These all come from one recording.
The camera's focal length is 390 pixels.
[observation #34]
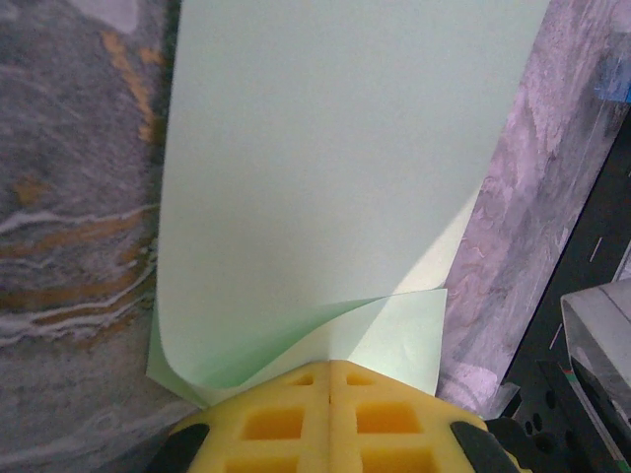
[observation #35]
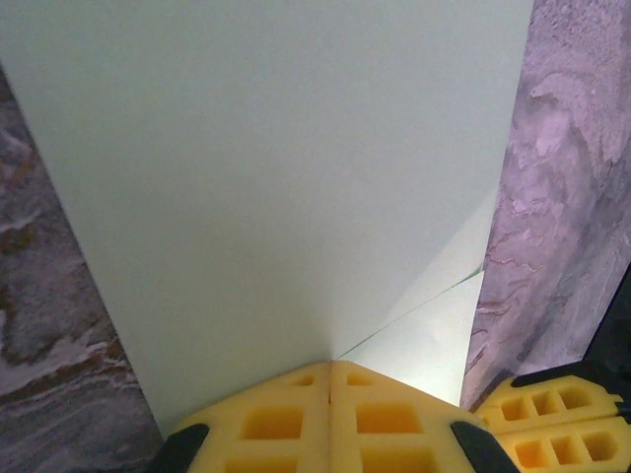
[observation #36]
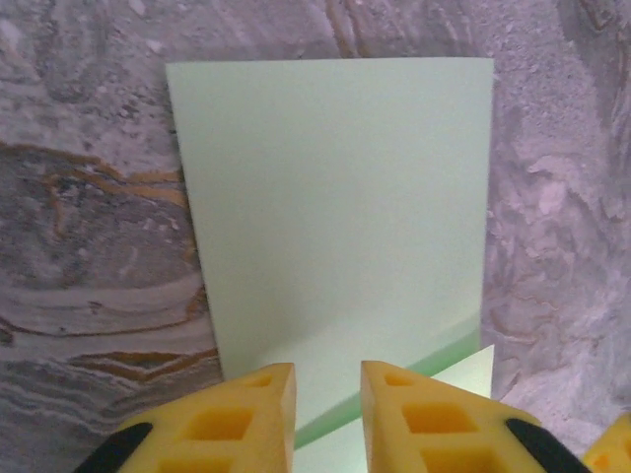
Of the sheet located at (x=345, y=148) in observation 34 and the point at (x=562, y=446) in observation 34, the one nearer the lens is the sheet located at (x=345, y=148) in observation 34.
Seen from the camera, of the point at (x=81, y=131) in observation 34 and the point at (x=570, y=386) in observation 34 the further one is the point at (x=570, y=386) in observation 34.
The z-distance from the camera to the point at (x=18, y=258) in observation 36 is 67 millimetres.
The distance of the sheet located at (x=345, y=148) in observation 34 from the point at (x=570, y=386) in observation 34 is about 140 millimetres.
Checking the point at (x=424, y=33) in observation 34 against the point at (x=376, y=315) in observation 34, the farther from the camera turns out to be the point at (x=376, y=315) in observation 34.
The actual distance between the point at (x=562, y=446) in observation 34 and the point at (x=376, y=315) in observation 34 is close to 94 millimetres.
